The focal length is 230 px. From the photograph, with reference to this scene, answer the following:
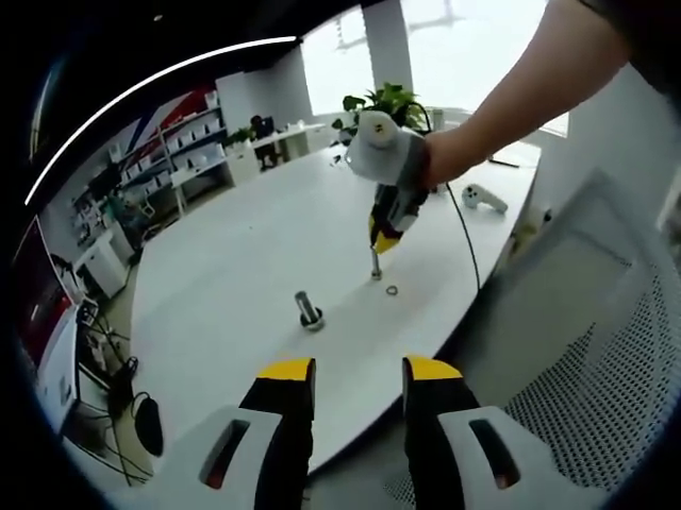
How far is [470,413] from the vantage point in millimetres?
54

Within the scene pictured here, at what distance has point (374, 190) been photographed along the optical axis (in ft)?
2.27

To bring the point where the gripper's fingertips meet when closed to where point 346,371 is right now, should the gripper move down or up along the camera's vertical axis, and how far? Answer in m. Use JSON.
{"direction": "down", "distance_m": 0.100}

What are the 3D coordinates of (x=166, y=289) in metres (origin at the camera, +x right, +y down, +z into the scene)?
(-0.530, 0.086, 0.467)

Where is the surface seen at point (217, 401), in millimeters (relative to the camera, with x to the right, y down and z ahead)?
(-208, 215, 243)

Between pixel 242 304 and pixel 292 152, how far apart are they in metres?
3.55

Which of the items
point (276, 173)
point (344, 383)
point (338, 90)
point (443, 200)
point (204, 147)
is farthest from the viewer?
point (204, 147)

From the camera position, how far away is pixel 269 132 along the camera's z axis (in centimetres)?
323.8

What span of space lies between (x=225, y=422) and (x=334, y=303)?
321mm

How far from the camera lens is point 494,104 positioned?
0.17 meters

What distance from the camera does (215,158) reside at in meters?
2.56

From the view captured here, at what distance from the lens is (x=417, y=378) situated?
0.266 feet

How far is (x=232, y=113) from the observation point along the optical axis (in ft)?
12.59

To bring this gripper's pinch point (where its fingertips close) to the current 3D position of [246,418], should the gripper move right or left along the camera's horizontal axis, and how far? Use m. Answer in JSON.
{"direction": "left", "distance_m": 0.034}

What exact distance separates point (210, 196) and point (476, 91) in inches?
183.63

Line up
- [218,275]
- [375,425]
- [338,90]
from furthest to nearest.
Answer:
[338,90]
[218,275]
[375,425]

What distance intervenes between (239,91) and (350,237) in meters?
5.71

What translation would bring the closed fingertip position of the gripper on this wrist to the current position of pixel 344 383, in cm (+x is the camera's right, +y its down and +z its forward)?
(-1.1, 11.2, 13.8)

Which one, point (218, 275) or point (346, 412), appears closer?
point (346, 412)

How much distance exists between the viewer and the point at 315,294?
0.39 meters

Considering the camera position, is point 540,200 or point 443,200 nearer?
point 443,200

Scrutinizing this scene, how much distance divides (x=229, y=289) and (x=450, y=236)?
0.50m

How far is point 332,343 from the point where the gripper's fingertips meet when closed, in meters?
0.20

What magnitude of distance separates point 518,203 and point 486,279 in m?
0.38

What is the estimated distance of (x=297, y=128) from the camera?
320.4 cm

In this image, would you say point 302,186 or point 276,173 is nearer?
point 302,186

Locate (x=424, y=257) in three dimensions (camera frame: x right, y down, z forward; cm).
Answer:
(13.4, -0.2, 42.3)
